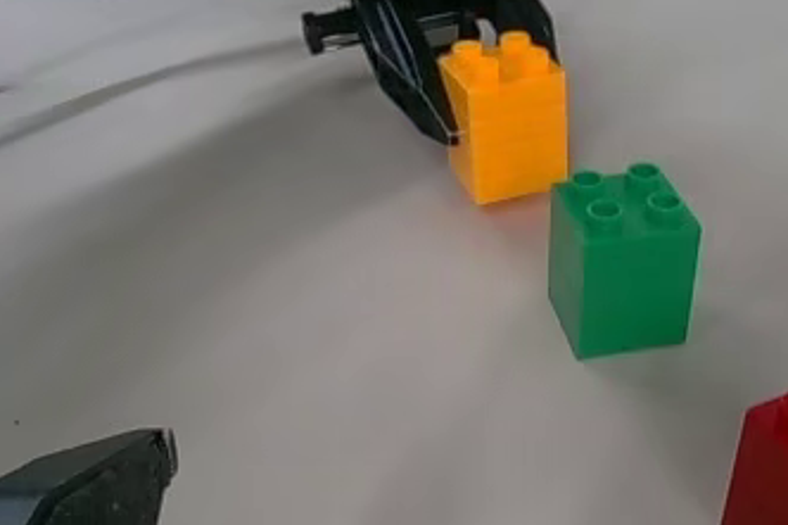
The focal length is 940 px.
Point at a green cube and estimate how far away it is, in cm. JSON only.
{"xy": [625, 238], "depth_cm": 23.2}
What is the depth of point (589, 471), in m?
0.22
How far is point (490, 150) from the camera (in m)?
0.30
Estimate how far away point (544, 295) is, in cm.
27.6
